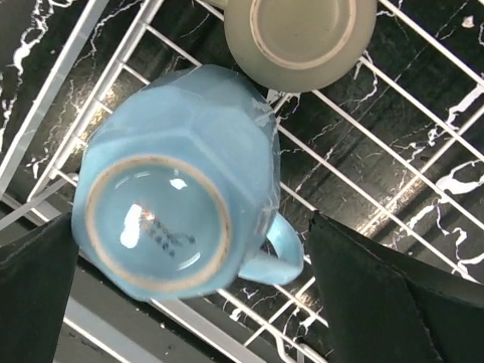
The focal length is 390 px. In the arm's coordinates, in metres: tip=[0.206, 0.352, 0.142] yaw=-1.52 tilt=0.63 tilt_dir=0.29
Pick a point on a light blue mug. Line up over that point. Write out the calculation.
Light blue mug: pixel (175, 215)
Spot straight below the gripper: (193, 223)
Error right in the image ≈ 0.000 m
Error up in the image ≈ 0.013 m
Image right, in the arm's axes = (cos(yaw), sin(yaw)) = (cos(-1.52), sin(-1.52)) = (0.051, -0.999)
Image up, in the arm's axes = (-sin(yaw), cos(yaw)) = (0.999, 0.051)
Move = error right * image right + error up * image up = 0.000 * (0.051, -0.999) + 0.013 * (0.999, 0.051) = (0.013, 0.001) m
New position = tip + move = (0.206, 0.352) + (0.013, 0.001) = (0.219, 0.353) m
Length of the move = sqrt(0.013^2 + 0.001^2) = 0.013 m
Lined up already (within 0.02 m)? 0.013 < 0.02, so yes
